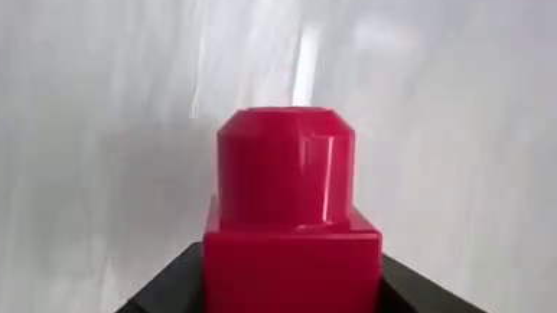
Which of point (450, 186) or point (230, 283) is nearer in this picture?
point (230, 283)

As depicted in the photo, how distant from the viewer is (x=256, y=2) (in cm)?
17.6

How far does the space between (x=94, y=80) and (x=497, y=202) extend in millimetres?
164

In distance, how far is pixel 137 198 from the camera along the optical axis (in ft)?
0.536

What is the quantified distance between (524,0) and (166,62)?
145mm

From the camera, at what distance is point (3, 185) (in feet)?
0.500

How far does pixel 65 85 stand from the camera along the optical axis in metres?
0.159

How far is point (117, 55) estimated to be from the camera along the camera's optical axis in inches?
6.43

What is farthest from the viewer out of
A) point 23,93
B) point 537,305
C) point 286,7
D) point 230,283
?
point 537,305

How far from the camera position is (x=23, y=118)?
0.155 meters

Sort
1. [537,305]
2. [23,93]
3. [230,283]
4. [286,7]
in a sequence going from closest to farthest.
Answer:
[230,283] < [23,93] < [286,7] < [537,305]

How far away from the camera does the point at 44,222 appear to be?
15.5 centimetres

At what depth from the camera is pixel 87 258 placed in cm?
15.8

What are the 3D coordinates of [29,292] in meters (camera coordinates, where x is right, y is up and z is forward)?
(-0.088, -0.048, 0.153)

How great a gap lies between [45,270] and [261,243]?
4.44 inches

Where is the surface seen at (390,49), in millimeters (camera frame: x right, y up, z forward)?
(42, 40, 188)

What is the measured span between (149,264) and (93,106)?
0.060 meters

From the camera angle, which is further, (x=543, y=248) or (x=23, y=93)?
(x=543, y=248)

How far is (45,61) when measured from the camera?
0.157 m

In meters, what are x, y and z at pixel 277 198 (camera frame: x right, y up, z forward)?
(0.000, -0.007, 0.082)

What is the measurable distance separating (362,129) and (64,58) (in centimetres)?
11.2

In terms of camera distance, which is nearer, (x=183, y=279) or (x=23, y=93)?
(x=183, y=279)

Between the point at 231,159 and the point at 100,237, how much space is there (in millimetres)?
96
